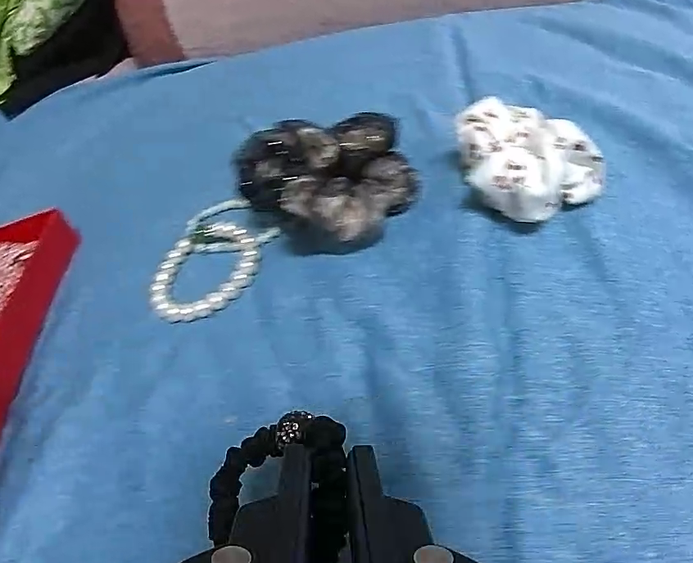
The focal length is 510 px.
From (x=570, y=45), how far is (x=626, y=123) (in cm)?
13.7

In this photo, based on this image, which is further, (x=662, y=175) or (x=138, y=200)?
(x=138, y=200)

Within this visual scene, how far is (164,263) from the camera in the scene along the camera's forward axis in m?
0.303

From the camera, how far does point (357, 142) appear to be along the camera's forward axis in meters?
0.263

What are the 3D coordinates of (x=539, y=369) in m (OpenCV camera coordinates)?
(0.083, 0.036, 0.202)

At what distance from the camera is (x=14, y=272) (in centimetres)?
29.9

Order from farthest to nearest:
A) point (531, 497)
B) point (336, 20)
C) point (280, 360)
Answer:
1. point (336, 20)
2. point (280, 360)
3. point (531, 497)

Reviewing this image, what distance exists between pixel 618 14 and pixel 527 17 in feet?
0.331

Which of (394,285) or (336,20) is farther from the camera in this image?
(336,20)

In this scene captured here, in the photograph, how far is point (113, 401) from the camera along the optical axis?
24.4 cm

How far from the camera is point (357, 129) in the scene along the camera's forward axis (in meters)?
0.267

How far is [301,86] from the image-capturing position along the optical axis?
433 mm

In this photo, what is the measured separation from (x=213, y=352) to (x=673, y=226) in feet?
0.846

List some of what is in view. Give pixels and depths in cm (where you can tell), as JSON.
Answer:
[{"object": "black beaded hair tie", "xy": [280, 443]}, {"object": "dark floral scrunchie", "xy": [331, 172], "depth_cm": 26.1}, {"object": "pearl bracelet", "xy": [202, 272]}, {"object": "white printed scrunchie", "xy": [530, 162], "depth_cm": 23.5}, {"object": "blue bedsheet", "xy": [659, 379], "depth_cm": 18.2}]

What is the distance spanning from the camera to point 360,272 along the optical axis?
0.265 metres

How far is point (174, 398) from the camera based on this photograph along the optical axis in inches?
9.34

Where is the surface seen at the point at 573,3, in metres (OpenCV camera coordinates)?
(0.256, -0.317, 0.462)

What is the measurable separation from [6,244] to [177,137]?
0.591 ft
